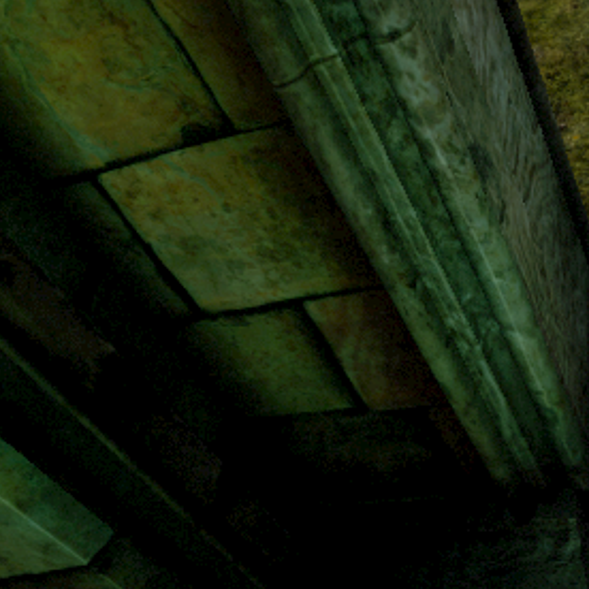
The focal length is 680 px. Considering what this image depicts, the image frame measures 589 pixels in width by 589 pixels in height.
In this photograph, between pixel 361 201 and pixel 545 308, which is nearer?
pixel 361 201

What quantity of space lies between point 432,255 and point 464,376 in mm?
339

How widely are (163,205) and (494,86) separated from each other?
0.71 metres

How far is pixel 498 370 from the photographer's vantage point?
146cm

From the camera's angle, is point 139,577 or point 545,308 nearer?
point 545,308

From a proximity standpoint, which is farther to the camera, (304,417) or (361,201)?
(304,417)

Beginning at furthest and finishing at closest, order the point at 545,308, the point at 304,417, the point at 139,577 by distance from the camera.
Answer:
the point at 304,417 > the point at 139,577 > the point at 545,308

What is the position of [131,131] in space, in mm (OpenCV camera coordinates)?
(-282, -294, 1229)

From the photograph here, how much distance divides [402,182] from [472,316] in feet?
1.22

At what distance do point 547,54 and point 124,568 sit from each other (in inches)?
131

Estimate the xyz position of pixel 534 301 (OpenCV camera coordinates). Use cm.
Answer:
(53, 2, 147)

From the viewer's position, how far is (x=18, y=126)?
1290 millimetres

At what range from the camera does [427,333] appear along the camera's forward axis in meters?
1.33

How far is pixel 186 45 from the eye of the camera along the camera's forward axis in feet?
3.49

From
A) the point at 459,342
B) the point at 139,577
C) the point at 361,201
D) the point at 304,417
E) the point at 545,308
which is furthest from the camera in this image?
the point at 304,417

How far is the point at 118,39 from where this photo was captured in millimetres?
1088

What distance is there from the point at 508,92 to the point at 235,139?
67 centimetres

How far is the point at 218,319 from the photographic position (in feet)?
5.18

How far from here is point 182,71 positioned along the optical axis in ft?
3.62

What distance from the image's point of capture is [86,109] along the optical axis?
47.9 inches

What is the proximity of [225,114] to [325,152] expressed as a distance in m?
0.20

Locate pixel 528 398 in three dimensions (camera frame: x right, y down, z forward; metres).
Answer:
(0.53, 0.23, 1.54)

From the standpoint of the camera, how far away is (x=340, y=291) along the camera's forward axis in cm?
141
